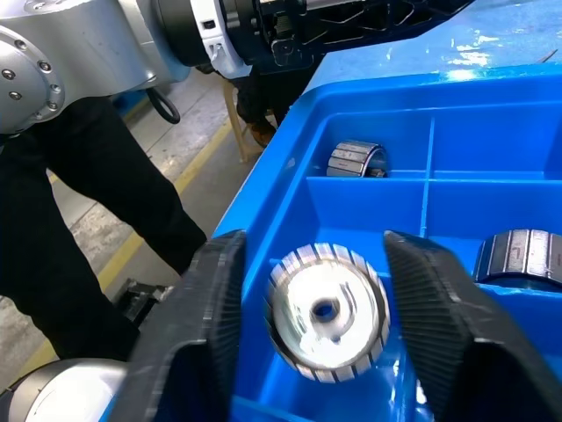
- What's the distance from my viewpoint to the roller located at (327, 309)?
A) 410 millimeters
B) 834 millimeters
C) 99 millimeters
D) 202 millimeters
- C
- what is distance of the point at (234, 249) to the camera
A) 214 millimeters
B) 44 millimeters
C) 97 millimeters
- C
- Need depth of the point at (88, 293) from the camera.
A) 183 millimeters
B) 356 millimeters
C) 693 millimeters
- C
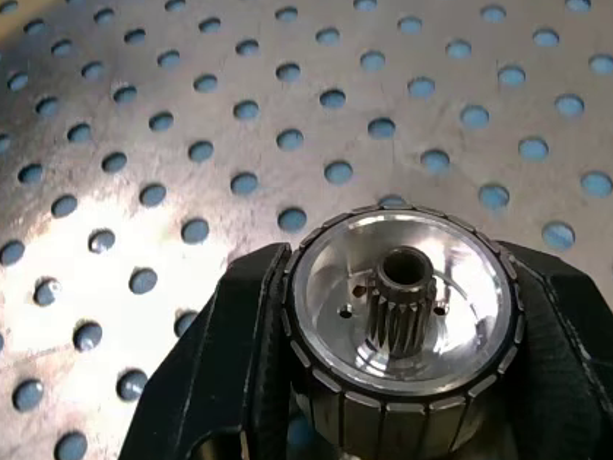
- What's the distance from my viewpoint to the metal roller located at (400, 333)?
A) 321 millimeters
B) 160 millimeters
C) 40 millimeters
D) 80 millimeters
- D
- what is distance of the point at (180, 27) to the camera
A) 924 millimeters
B) 516 millimeters
C) 161 millimeters
D) 289 millimeters
- C
- Need depth of the point at (571, 88) from the camera.
A) 78 millimeters
B) 132 millimeters
- B
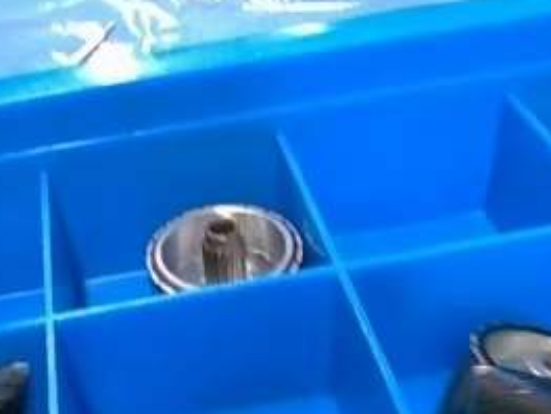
- What's the distance from my viewpoint to the point at (178, 362)?
A) 158 millimeters
B) 89 millimeters
C) 50 millimeters
- A
- what is distance of the point at (174, 226) to the camera
A) 363 millimeters
B) 177 millimeters
- B
- Need depth of the point at (67, 113) from the camera.
A) 298 millimeters
B) 518 millimeters
C) 172 millimeters
- C
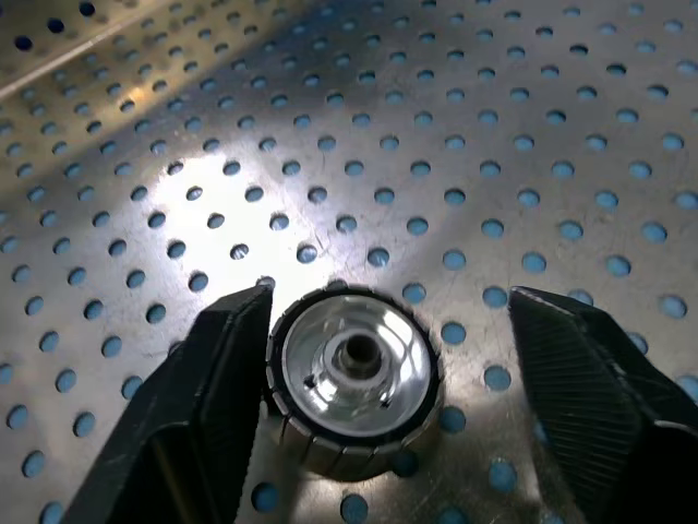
- What's the distance from my viewpoint to the roller located at (351, 380)?
A) 178 millimeters
B) 49 millimeters
C) 94 millimeters
- C
- what is distance of the point at (501, 120) to the camera
A) 259 millimeters
B) 156 millimeters
C) 56 millimeters
D) 93 millimeters
- B
- Need depth of the point at (192, 371) from the camera.
A) 66 millimeters
B) 43 millimeters
- A
